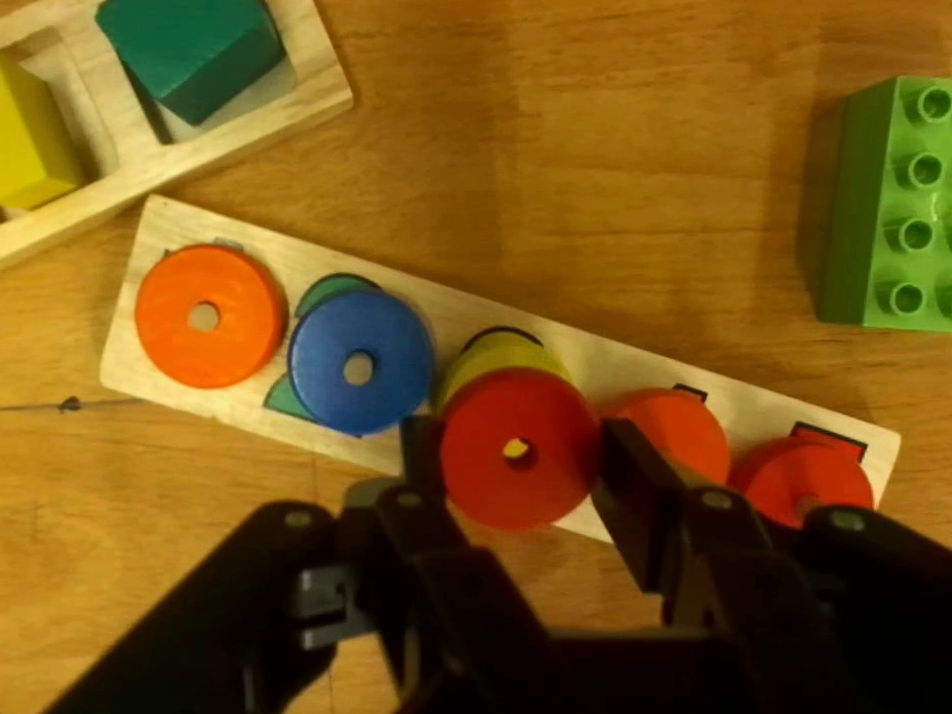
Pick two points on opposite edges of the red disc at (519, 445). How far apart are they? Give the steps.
True span ≈ 3.5 cm
Endpoints: (519, 368), (519, 529)
Span in pixels = 529 - 368 = 161 px
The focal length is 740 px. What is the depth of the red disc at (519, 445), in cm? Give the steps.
Distance from the camera = focal length × true span / span in pixels = 740 × 3.5 / 161 = 16.1 cm
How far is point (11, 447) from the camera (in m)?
0.213
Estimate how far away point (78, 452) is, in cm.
21.3
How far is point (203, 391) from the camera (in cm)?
20.2
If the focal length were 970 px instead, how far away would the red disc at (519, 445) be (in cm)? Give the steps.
Distance from the camera = focal length × true span / span in pixels = 970 × 3.5 / 161 = 21.1 cm
